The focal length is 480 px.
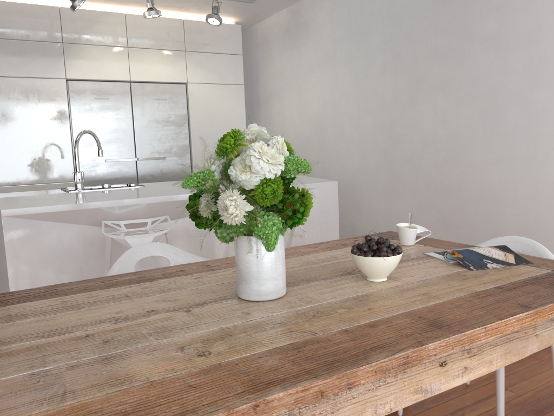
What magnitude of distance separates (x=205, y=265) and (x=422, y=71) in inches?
94.6

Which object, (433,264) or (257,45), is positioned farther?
(257,45)

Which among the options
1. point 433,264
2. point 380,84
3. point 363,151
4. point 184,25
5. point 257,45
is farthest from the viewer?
point 257,45

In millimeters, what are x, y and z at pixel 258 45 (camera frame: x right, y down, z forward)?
(-200, -1795, 5298)

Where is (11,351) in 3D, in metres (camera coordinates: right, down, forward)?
(-0.53, 0.29, 0.96)

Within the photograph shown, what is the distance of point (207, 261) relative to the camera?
1.68 metres

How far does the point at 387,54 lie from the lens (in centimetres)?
361

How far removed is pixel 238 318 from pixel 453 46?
268cm

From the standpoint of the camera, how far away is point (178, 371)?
838 mm

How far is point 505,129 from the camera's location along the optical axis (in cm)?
283

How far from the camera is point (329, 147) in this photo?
171 inches

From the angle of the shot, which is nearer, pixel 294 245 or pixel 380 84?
pixel 294 245

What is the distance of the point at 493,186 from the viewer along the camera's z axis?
294 cm

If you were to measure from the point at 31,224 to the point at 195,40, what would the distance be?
2940 mm

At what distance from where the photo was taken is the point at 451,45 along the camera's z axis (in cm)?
310

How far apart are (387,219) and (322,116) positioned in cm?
120

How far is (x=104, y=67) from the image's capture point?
4422 mm

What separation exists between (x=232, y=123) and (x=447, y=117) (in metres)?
2.52

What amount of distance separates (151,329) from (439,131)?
8.92 feet

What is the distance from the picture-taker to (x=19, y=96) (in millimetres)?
4100

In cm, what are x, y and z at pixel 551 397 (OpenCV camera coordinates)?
(119, 82, 208)

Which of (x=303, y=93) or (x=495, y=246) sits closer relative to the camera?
(x=495, y=246)

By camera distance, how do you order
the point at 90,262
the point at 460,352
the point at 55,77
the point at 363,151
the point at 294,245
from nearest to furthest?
the point at 460,352
the point at 90,262
the point at 294,245
the point at 363,151
the point at 55,77
